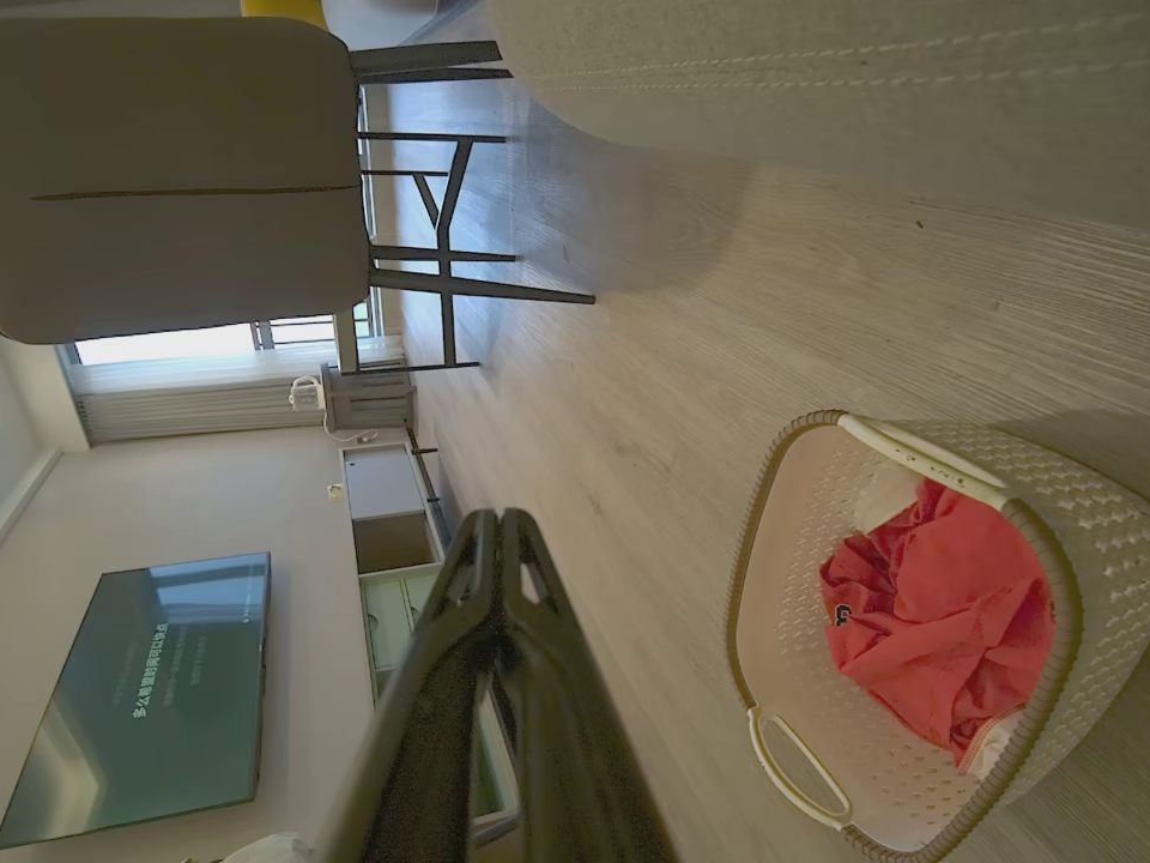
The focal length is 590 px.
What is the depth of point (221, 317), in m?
0.919
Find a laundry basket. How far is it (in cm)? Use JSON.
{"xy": [871, 780], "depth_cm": 45.2}
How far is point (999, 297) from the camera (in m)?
0.431
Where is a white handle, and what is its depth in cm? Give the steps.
Position in the image: (903, 447)
Edges: (840, 419), (1009, 497)
Span in the image = √((1009 − 840)² + (497 − 419)²) = 186 px
True span ≈ 10.4 cm
Depth = focal length × true span ÷ span in the image = 590 × 10.4 ÷ 186 = 33.0 cm
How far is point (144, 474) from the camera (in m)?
3.246
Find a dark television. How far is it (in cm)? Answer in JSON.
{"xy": [146, 744], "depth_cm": 191.1}
